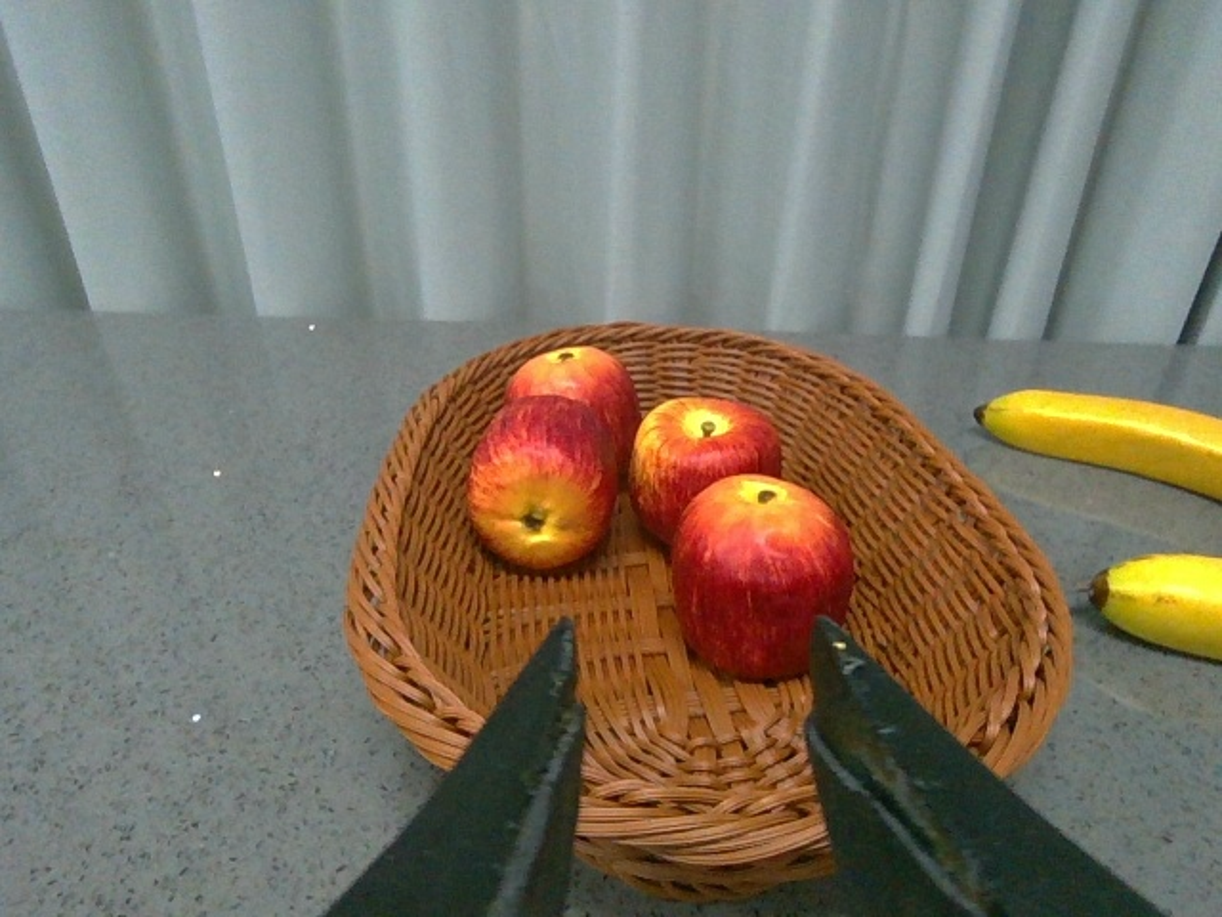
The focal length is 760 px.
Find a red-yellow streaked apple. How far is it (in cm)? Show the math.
Position in the image: (694, 440)
Edge pixels: (631, 493), (763, 413)
Span in the image = √((763 − 631)² + (493 − 413)²) = 154 px
True span ≈ 6.9 cm
Depth = focal length × true span ÷ span in the image = 760 × 6.9 ÷ 154 = 34.1 cm
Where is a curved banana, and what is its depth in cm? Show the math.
Position in the image: (1169, 444)
Edge pixels: (1095, 463), (1112, 398)
Span in the image = √((1112 − 1095)² + (463 − 398)²) = 67 px
True span ≈ 4.0 cm
Depth = focal length × true span ÷ span in the image = 760 × 4.0 ÷ 67 = 45.4 cm
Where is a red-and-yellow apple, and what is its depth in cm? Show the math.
Position in the image: (760, 553)
Edge pixels: (756, 473), (770, 677)
Span in the image = √((770 − 756)² + (677 − 473)²) = 204 px
True span ≈ 7.5 cm
Depth = focal length × true span ÷ span in the image = 760 × 7.5 ÷ 204 = 27.9 cm
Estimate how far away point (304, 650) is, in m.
0.31
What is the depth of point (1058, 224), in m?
0.61
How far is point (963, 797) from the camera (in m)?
0.07
